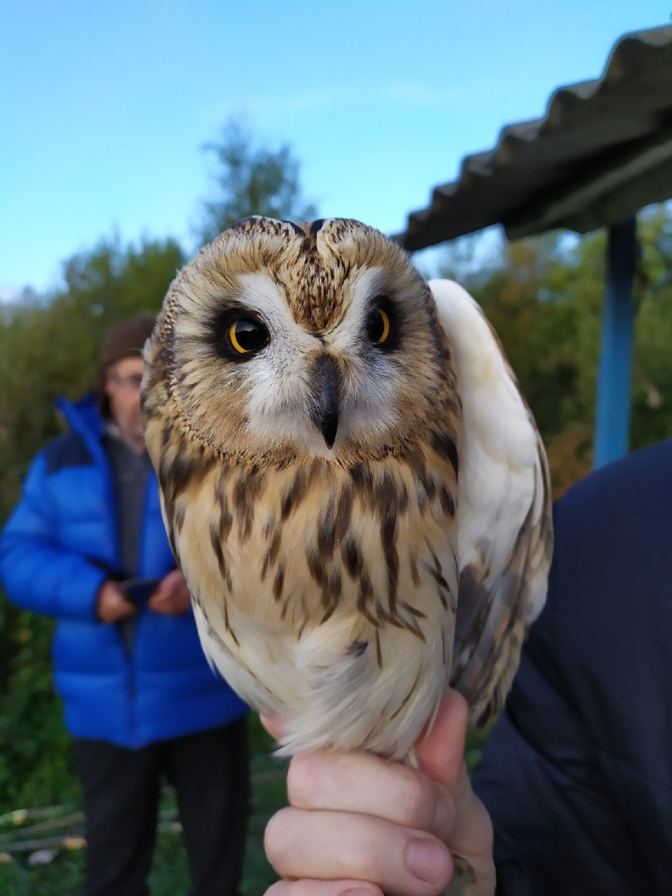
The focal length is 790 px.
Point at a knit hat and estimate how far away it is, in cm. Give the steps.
Pixel: (120, 348)
Opposite edges: (100, 414), (138, 314)
Span in the image = sqrt((138 - 100)^2 + (414 - 314)^2) = 107 px
Physical span ≈ 22.3 cm
Depth = focal length * physical span / span in the image = 790 * 22.3 / 107 = 164.6 cm
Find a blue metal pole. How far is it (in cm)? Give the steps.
Pixel: (616, 344)
Opposite edges: (608, 462), (625, 221)
Span in the image = sqrt((625 - 608)^2 + (462 - 221)^2) = 242 px
Physical span ≈ 63.2 cm
Depth = focal length * physical span / span in the image = 790 * 63.2 / 242 = 206.3 cm
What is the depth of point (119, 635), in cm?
160.4
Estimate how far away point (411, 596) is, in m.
0.870
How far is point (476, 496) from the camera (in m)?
0.976
